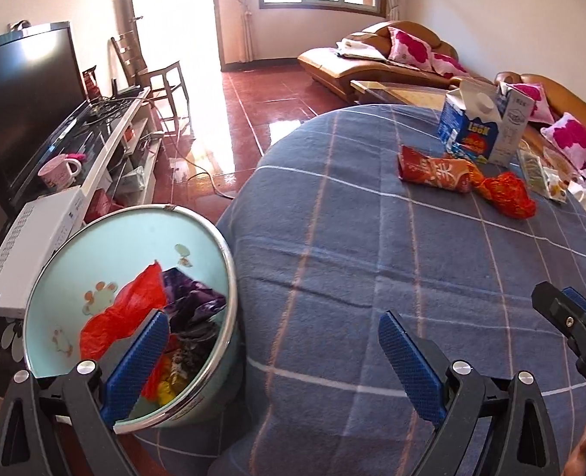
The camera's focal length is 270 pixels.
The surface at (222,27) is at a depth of 2.41 meters.
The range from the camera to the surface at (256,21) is 2.47 meters.
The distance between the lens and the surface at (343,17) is 2.65 meters.
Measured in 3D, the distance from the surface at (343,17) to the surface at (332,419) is 4.03 meters.
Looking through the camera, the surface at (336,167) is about 0.27 meters away.
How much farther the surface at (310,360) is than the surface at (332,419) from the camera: 0.02 meters.
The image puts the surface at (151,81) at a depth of 1.78 meters.
